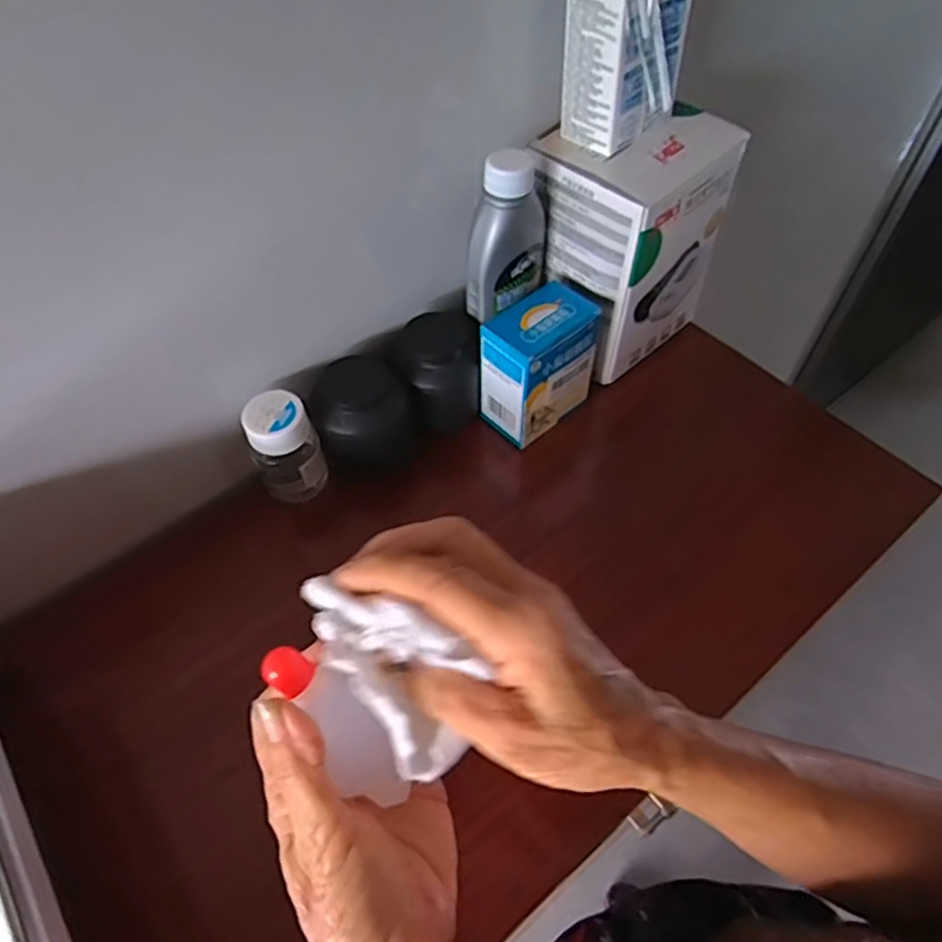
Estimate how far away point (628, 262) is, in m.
0.468
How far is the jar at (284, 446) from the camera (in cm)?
47.0
